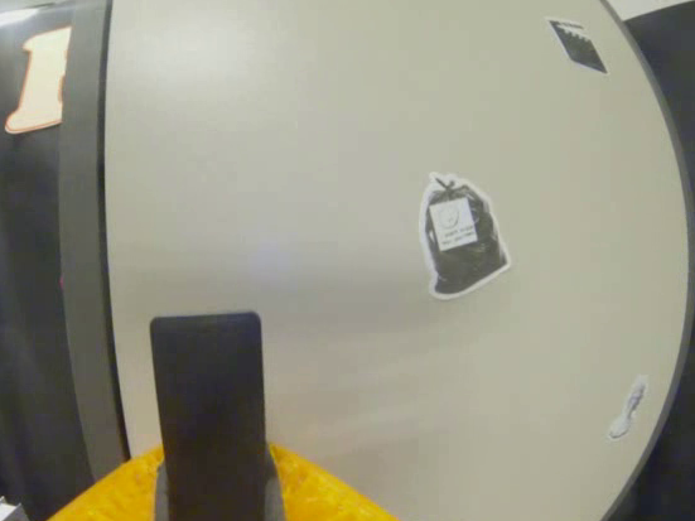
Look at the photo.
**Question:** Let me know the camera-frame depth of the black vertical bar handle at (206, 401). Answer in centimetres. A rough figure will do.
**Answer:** 10 centimetres

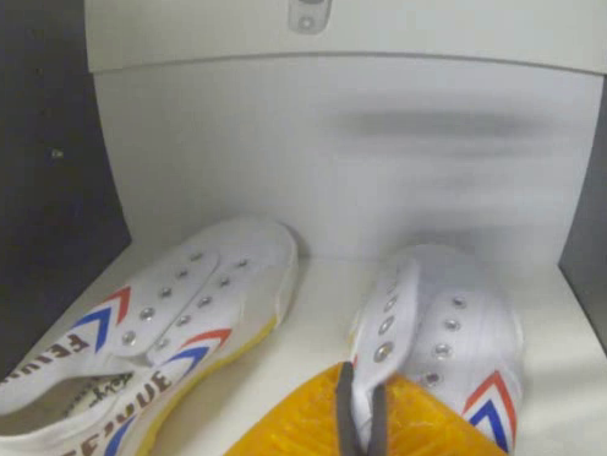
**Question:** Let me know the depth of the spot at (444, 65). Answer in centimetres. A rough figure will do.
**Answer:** 19 centimetres

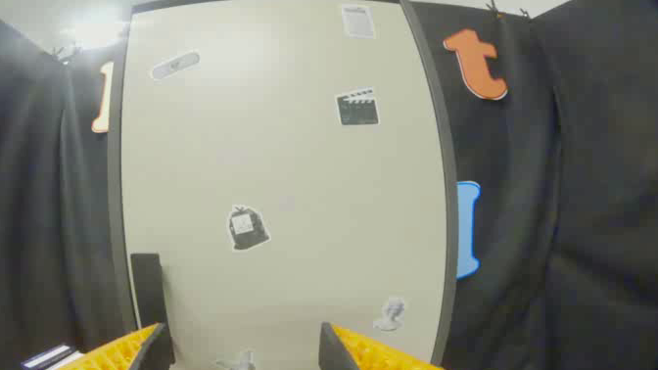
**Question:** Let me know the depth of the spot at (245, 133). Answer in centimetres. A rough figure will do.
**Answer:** 30 centimetres

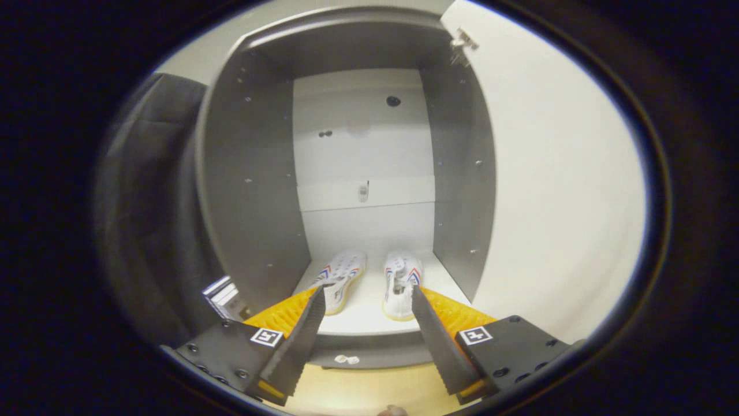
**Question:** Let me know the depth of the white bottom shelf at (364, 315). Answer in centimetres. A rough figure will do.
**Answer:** 27 centimetres

